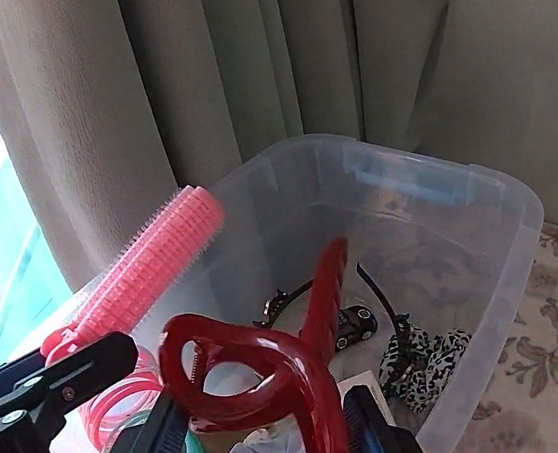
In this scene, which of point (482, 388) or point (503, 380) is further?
point (503, 380)

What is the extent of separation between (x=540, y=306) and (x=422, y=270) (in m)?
0.15

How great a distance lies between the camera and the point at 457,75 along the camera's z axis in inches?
14.51

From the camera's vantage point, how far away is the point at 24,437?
0.07 meters

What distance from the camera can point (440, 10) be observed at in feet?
1.10

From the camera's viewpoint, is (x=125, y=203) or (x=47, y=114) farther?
(x=125, y=203)

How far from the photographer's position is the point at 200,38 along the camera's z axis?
0.24m

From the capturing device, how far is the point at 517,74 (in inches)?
12.47

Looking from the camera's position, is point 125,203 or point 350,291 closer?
point 125,203

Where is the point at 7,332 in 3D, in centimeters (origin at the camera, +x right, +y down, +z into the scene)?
(-61.0, 21.4, 68.5)

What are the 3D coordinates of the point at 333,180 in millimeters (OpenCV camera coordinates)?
(44, -38, 313)

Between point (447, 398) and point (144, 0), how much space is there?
26.4 cm

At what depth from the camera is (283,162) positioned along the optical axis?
1.000 feet

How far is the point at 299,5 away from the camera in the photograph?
0.37 meters

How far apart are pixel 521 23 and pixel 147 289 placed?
1.256 feet

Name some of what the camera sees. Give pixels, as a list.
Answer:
- clear plastic bin (514, 250)

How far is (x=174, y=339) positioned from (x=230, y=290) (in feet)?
0.61

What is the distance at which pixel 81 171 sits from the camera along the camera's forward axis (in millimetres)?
206
